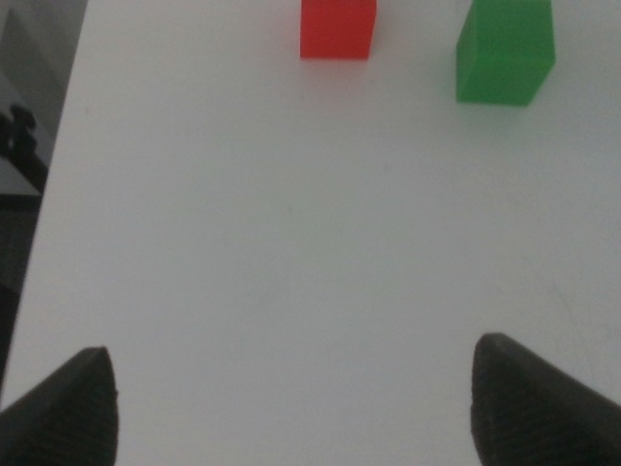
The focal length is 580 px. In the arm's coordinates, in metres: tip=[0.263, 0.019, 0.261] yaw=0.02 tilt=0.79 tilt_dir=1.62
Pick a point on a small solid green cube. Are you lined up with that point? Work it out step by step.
Small solid green cube: pixel (503, 51)
Spot straight below the gripper: (314, 446)
Error right in the image ≈ 0.135 m
Error up in the image ≈ 0.225 m
Image right, in the arm's axes = (cos(yaw), sin(yaw)) = (cos(0.02), sin(0.02)) = (1.000, 0.020)
Image up, in the arm's axes = (-sin(yaw), cos(yaw)) = (-0.020, 1.000)
Move = error right × image right + error up × image up = 0.135 × (1.000, 0.020) + 0.225 × (-0.020, 1.000) = (0.131, 0.228) m
Target = tip + move = (0.263, 0.019) + (0.131, 0.228) = (0.394, 0.247) m
Distance to move = √(0.131² + 0.228²) = 0.263 m
Lined up (within 0.02 m)? 0.263 ≥ 0.02, so no
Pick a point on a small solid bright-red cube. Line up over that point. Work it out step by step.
Small solid bright-red cube: pixel (338, 27)
Spot straight below the gripper: (314, 446)
Error right in the image ≈ 0.034 m
Error up in the image ≈ 0.270 m
Image right, in the arm's axes = (cos(yaw), sin(yaw)) = (cos(0.02), sin(0.02)) = (1.000, 0.020)
Image up, in the arm's axes = (-sin(yaw), cos(yaw)) = (-0.020, 1.000)
Move = error right × image right + error up × image up = 0.034 × (1.000, 0.020) + 0.270 × (-0.020, 1.000) = (0.029, 0.271) m
Target = tip + move = (0.263, 0.019) + (0.029, 0.271) = (0.292, 0.290) m
Distance to move = √(0.029² + 0.271²) = 0.273 m
Lined up to begin with (within 0.02 m)? 0.273 ≥ 0.02, so no
